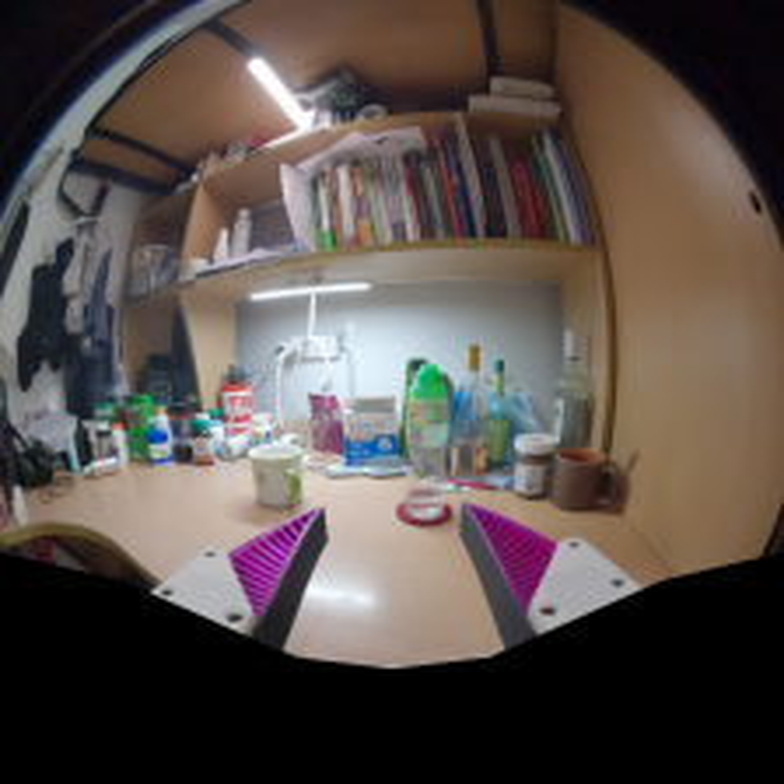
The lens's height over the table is 244 mm.
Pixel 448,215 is 532 mm above the table.
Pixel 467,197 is 565 mm above the table.
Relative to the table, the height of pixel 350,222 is 533 mm.
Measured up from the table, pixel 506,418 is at 123 mm.
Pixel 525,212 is 553 mm above the table.
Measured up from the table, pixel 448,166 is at 646 mm.
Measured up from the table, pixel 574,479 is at 58 mm.
